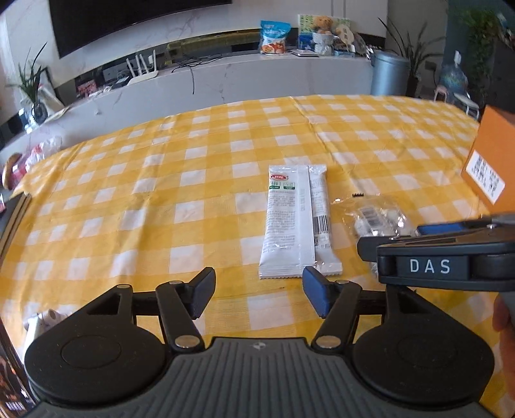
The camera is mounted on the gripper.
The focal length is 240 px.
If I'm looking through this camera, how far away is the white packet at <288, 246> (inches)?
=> 7.6
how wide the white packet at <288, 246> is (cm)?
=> 4.1
